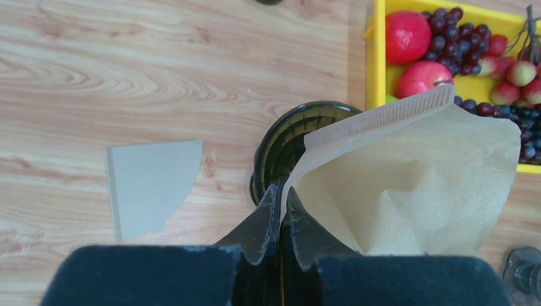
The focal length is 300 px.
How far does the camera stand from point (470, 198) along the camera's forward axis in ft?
0.435

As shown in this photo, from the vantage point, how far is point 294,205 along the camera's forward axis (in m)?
0.112

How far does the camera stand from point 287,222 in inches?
3.74

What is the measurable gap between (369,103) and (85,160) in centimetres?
38.4

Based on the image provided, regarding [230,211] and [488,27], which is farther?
[488,27]

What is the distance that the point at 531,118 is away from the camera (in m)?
0.465

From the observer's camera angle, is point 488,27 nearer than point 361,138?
No

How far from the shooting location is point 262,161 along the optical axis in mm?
264

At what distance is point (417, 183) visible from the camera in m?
0.139

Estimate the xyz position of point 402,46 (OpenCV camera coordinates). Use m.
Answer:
(0.181, -0.146, 0.401)

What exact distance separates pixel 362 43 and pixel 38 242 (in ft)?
1.662

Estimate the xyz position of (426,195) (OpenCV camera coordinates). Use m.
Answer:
(0.074, 0.020, 0.138)

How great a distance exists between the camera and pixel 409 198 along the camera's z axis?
0.140m

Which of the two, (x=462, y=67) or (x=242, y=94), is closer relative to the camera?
(x=242, y=94)

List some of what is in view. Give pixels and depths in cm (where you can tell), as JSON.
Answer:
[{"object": "opened coffee filter", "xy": [413, 180], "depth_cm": 13.9}, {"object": "tabletop", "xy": [89, 69], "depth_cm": 38.4}, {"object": "dark dripper", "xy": [289, 142]}]

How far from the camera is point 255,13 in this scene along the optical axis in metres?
0.435

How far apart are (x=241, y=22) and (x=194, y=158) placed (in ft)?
0.674

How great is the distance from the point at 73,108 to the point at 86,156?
0.062 metres
